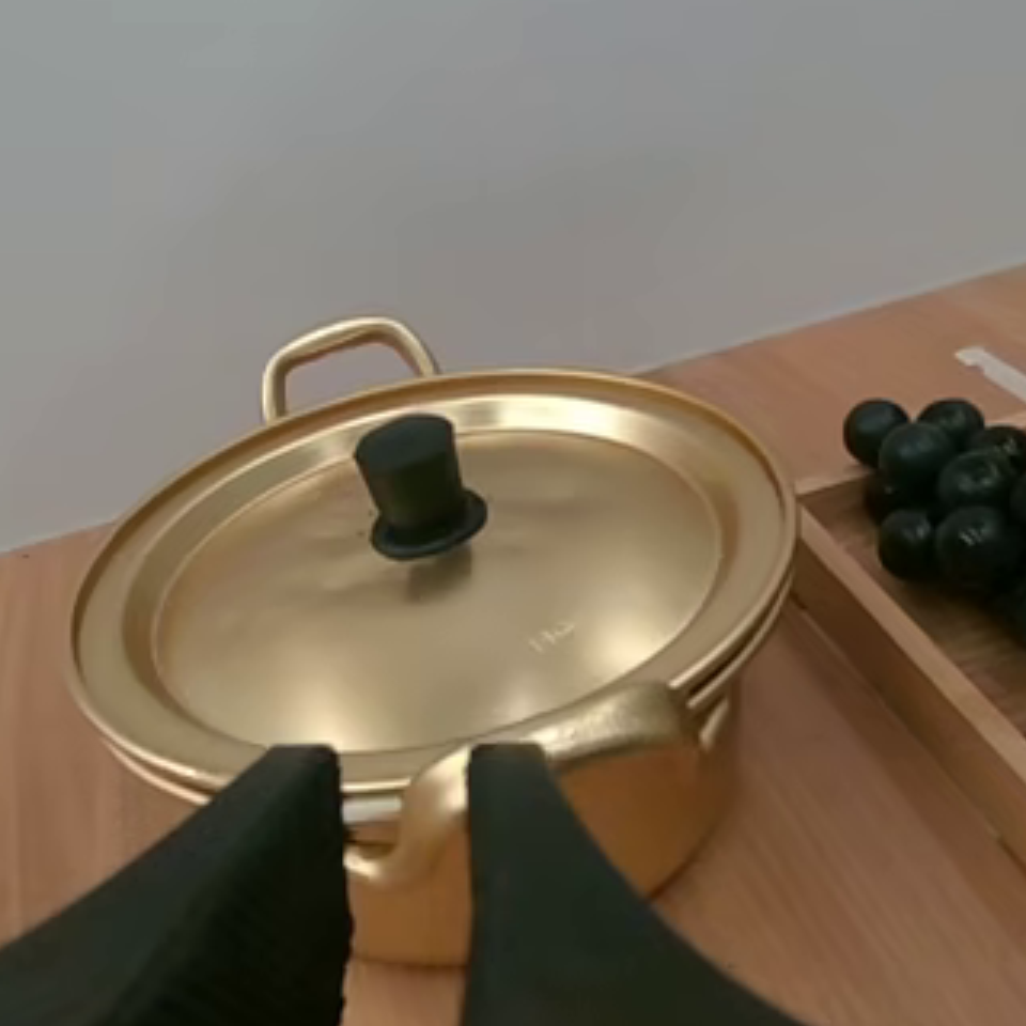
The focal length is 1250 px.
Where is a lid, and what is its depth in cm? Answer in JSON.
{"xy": [440, 556], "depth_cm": 28.1}
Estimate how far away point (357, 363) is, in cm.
49.1
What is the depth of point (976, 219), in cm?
54.1
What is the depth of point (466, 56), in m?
0.447
